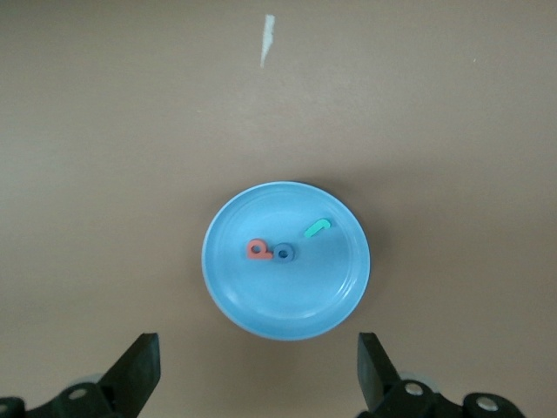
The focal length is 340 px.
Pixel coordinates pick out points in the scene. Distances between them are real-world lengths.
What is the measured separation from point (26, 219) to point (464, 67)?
21.82 inches

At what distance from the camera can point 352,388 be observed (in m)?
0.450

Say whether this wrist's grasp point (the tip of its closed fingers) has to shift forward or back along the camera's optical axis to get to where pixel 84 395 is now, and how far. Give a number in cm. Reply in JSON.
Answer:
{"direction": "back", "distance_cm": 6.2}

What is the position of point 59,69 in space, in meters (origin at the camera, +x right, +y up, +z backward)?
(-0.257, 0.167, -0.388)

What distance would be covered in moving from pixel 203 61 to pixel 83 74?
5.64 inches

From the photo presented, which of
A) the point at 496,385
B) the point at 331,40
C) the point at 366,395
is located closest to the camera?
the point at 366,395

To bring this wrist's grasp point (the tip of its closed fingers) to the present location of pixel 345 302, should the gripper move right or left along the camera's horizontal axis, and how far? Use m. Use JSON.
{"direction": "right", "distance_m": 0.088}

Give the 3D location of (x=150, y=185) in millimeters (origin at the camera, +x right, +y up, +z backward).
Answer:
(-159, 34, -410)

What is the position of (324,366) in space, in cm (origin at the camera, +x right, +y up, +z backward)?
(5.7, -20.3, -44.5)

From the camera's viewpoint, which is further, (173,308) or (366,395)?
(173,308)

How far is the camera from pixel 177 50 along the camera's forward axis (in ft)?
1.229

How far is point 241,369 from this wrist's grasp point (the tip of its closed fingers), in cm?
33.1

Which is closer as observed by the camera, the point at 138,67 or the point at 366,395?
the point at 366,395

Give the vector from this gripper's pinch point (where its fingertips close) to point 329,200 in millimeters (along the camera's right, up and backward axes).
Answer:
(64, 76, -214)

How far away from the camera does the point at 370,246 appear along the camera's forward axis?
1.334ft

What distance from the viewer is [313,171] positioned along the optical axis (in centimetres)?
39.2

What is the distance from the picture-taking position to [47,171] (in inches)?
16.37

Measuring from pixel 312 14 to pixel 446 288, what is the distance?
0.353m

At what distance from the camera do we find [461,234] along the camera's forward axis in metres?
0.395

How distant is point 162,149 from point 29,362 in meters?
0.371

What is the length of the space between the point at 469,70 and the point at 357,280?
0.859 ft

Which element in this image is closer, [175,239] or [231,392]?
[175,239]

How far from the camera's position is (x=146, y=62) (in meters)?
0.380

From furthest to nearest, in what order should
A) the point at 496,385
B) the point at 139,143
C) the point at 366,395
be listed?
the point at 496,385
the point at 139,143
the point at 366,395

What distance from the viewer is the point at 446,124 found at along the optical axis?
37.1 centimetres

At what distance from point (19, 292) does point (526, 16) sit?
69.0 cm

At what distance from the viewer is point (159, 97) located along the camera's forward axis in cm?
38.7
